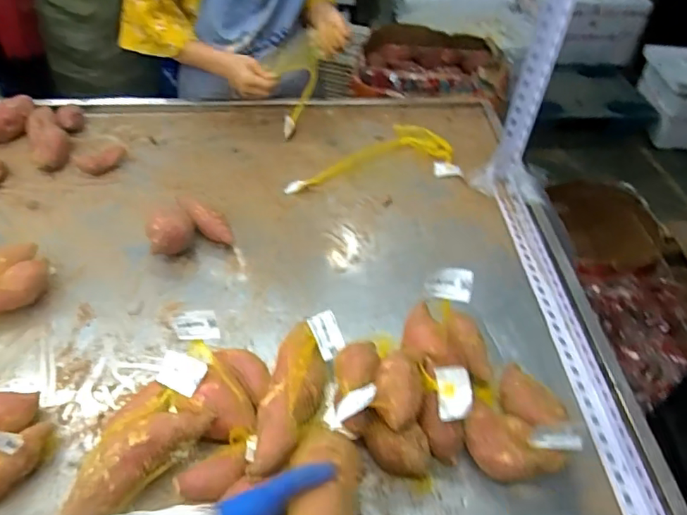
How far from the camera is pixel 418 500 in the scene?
0.576 meters

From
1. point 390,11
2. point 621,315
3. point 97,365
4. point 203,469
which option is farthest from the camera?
point 390,11

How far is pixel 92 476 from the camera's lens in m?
0.533

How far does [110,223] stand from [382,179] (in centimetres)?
48.8

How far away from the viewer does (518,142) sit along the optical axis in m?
0.888

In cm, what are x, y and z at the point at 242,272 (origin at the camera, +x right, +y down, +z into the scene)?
(-16.1, 2.5, 81.7)

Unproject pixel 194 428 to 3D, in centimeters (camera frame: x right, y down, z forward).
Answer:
(-16.4, 18.9, 56.9)

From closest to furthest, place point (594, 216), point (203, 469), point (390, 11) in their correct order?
point (203, 469), point (594, 216), point (390, 11)

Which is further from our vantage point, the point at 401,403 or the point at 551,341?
the point at 551,341

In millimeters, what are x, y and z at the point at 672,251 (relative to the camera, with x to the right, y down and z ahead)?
(1161, -22, 1797)

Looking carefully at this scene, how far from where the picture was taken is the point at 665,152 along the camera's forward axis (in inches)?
91.05

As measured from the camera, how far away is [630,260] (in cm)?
154.8

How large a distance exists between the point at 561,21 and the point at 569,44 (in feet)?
6.893

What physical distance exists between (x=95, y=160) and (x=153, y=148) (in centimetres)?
11.6

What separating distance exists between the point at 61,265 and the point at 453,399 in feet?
2.105

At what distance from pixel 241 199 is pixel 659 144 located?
2.126m

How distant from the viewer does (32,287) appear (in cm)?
73.3

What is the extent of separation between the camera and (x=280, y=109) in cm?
110.2

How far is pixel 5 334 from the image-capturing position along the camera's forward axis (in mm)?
723

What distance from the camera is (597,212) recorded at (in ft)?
5.262

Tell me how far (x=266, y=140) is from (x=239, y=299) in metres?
0.410

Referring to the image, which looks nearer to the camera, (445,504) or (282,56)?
(445,504)

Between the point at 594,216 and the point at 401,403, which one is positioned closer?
the point at 401,403
